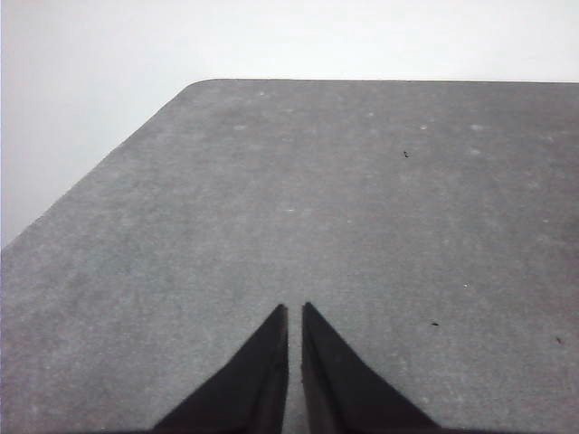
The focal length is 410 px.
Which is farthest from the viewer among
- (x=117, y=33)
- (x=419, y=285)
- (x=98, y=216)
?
(x=117, y=33)

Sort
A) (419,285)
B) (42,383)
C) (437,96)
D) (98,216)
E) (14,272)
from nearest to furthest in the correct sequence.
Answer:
(42,383), (419,285), (14,272), (98,216), (437,96)

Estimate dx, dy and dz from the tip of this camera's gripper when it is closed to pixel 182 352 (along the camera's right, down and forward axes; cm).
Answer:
(-7.0, 5.2, 12.8)

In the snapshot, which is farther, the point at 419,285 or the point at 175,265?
the point at 175,265

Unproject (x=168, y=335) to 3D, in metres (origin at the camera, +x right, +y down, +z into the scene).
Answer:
(-0.081, 0.075, 0.261)

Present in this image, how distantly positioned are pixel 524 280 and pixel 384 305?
105 mm

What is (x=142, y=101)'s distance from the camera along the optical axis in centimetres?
74.5

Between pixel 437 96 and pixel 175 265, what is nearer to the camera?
pixel 175 265

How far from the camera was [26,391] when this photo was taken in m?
0.231

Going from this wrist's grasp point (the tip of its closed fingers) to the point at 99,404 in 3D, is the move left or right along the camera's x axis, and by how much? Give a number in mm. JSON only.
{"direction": "left", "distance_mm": 108}

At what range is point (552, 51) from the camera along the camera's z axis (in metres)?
0.634

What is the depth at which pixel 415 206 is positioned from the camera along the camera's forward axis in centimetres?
37.5

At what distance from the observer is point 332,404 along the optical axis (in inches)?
2.93

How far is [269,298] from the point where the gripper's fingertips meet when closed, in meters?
0.165

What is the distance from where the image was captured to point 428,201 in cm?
38.2

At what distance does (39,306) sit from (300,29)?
0.553m

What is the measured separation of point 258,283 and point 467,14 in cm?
55.7

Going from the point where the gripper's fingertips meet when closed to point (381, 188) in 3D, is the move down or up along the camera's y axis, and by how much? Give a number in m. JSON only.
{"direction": "up", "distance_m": 0.058}

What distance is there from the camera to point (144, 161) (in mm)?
464

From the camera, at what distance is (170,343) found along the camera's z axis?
0.840 ft

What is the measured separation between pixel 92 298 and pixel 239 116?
35.2 cm

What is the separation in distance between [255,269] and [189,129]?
296 millimetres

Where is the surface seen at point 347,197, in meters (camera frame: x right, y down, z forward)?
(0.049, -0.019, 0.391)

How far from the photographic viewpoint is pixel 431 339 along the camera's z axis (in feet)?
0.833

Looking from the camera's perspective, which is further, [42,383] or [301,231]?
[301,231]

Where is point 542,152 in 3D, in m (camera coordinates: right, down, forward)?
(0.272, -0.072, 0.457)

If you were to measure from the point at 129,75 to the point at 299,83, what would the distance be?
0.300 metres
